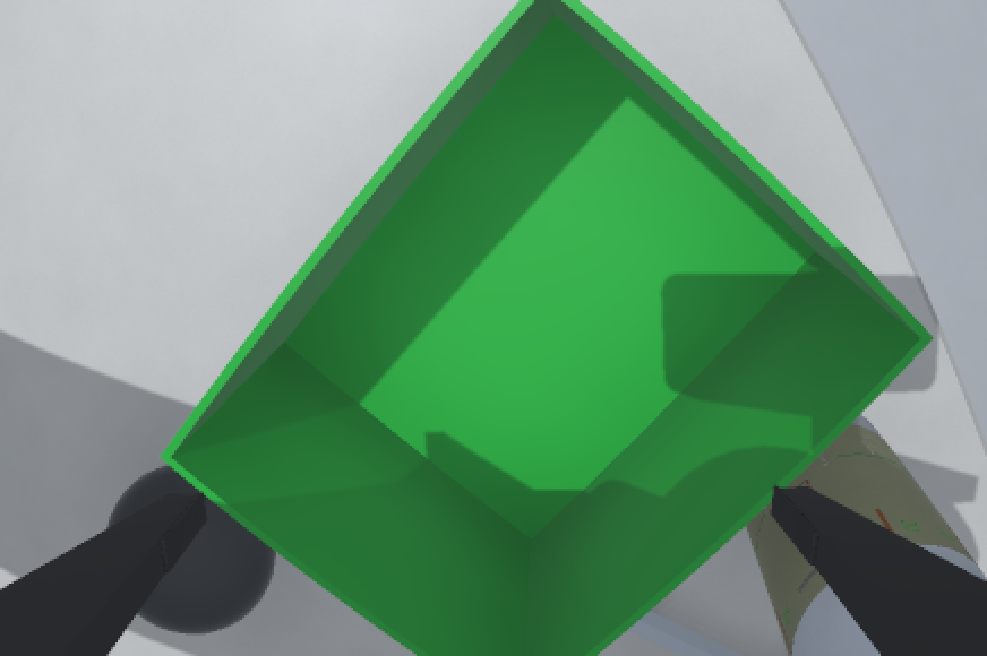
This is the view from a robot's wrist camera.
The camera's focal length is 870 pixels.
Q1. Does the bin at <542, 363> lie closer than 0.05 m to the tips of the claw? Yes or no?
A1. no

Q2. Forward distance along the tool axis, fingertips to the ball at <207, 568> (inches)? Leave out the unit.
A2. 3.2

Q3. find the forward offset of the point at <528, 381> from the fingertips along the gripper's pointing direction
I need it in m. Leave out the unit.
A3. 0.112

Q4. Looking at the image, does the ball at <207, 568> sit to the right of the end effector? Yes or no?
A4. no

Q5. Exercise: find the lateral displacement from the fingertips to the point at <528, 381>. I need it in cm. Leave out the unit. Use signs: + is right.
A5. +1.2

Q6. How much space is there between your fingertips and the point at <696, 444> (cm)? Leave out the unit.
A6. 9.1

